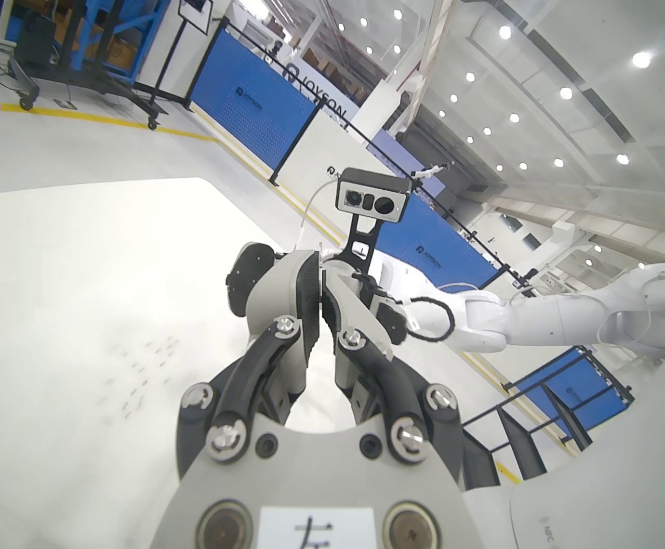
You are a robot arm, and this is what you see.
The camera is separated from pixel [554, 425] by 373 centimetres.
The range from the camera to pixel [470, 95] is 463 centimetres.
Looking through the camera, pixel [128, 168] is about 162 centimetres away.
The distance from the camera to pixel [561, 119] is 352 centimetres.
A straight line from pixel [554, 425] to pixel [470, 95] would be 609 centimetres long.
